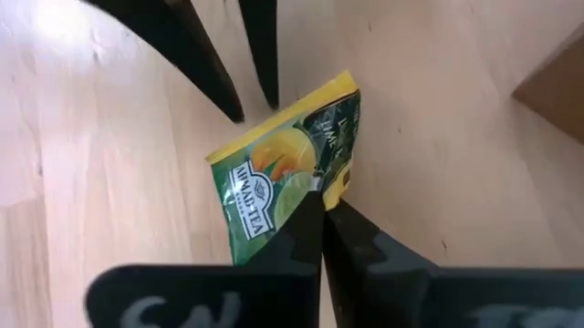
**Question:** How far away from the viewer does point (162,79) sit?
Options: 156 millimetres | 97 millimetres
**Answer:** 156 millimetres

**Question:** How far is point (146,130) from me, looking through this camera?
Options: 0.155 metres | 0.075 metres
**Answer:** 0.155 metres

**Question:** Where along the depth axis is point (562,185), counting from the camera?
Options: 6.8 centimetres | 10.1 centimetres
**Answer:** 10.1 centimetres

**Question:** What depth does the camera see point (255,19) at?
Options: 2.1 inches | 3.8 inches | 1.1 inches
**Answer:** 3.8 inches

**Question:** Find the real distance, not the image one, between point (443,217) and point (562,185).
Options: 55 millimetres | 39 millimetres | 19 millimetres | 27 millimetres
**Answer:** 39 millimetres

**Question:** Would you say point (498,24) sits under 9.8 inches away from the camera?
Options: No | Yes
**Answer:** Yes

